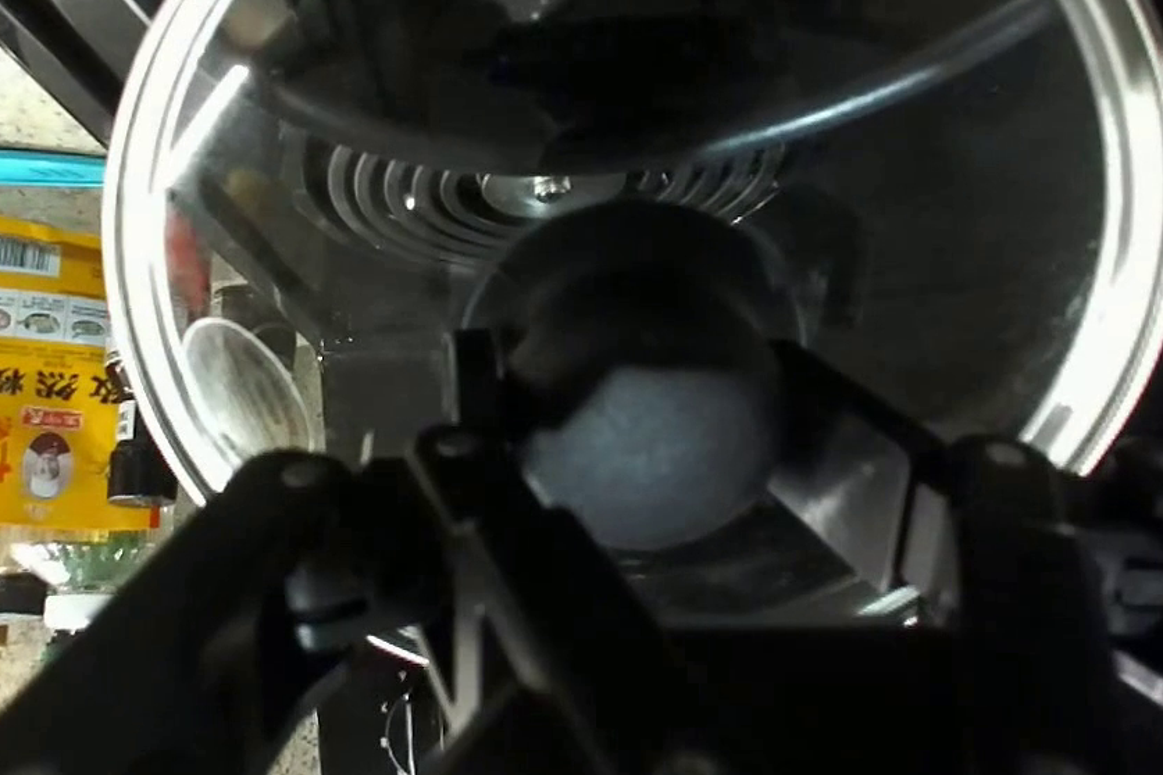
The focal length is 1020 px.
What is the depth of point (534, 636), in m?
0.086
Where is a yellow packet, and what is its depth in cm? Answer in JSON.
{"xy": [24, 424], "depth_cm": 53.8}
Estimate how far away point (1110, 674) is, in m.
0.080
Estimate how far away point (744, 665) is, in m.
0.091
